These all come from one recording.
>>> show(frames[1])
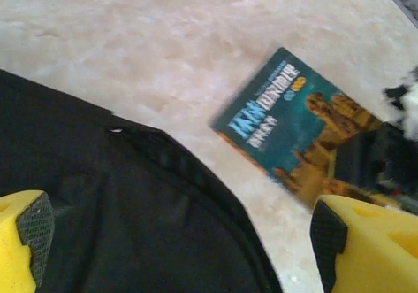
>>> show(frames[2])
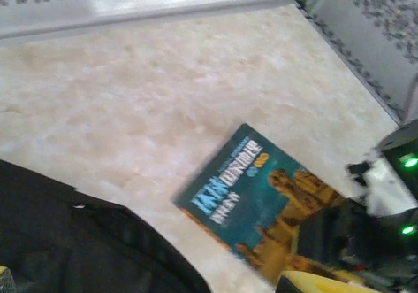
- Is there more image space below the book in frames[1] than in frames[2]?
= yes
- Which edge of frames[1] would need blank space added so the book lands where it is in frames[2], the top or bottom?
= top
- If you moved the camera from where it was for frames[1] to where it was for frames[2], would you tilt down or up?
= up
